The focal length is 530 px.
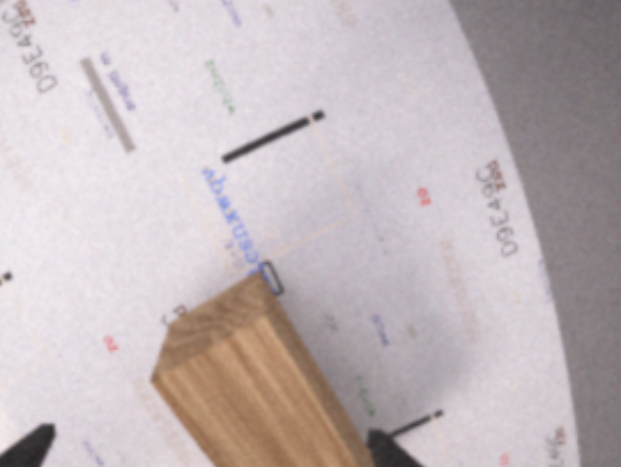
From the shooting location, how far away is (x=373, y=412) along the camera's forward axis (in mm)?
273

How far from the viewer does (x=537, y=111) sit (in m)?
0.255

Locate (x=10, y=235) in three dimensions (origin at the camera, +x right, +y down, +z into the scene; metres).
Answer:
(-0.146, -0.002, 0.230)

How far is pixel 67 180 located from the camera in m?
0.230

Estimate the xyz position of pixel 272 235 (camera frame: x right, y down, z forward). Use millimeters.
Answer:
(-18, 1, 248)

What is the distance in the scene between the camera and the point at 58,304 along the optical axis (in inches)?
9.43

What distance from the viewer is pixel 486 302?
26.9 centimetres

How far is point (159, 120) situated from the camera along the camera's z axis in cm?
23.2

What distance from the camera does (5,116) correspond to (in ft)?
0.721

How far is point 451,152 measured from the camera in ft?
0.828
